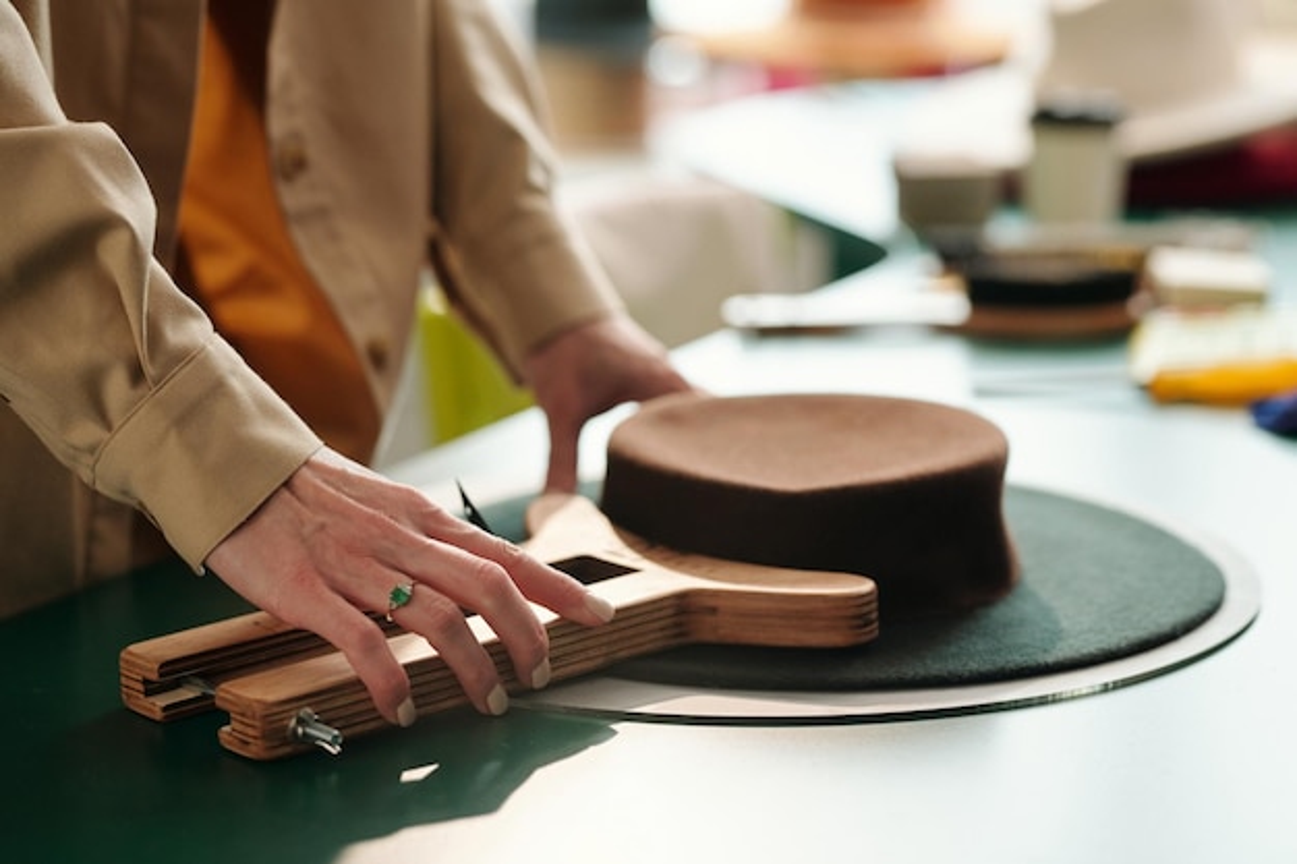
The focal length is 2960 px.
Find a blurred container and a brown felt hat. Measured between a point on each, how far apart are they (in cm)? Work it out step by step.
Blurred container: at (1076, 162), depth ≈ 227.9 cm
Brown felt hat: at (825, 490), depth ≈ 127.5 cm
Offset across the image ≈ 34.4 cm
Depth offset = 227.9 − 127.5 = 100.4 cm
Total distance = √(offset across the image² + depth offset²) = √(34.4² + 100.4²) = 106.1 cm
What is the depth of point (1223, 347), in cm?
181.7
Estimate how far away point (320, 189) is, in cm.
157.1
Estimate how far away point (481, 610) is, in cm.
117.3
